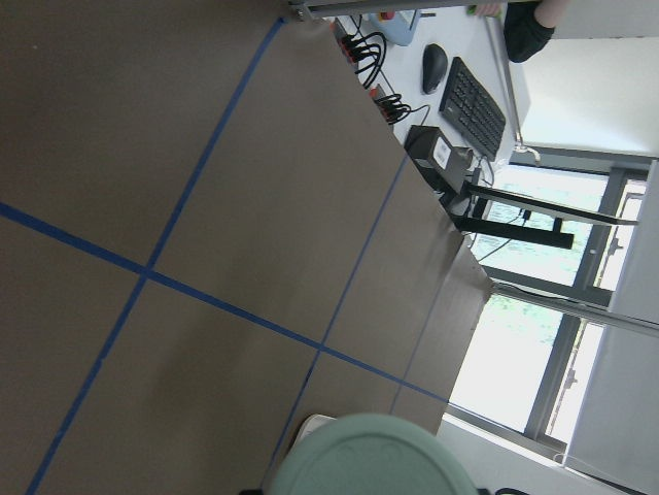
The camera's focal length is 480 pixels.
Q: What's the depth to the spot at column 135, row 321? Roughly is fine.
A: 52 cm
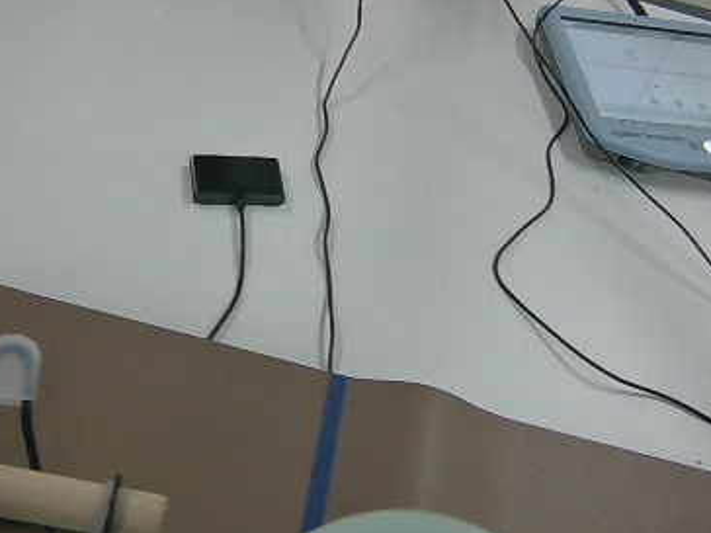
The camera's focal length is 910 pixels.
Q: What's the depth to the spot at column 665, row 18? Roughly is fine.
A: 103 cm
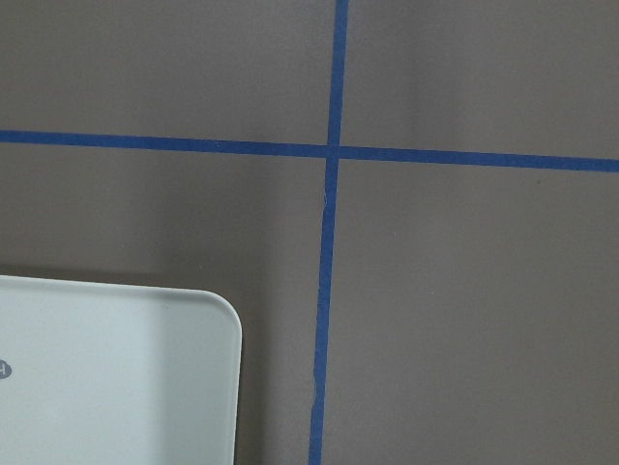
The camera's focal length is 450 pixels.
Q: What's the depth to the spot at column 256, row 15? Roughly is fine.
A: 36 cm
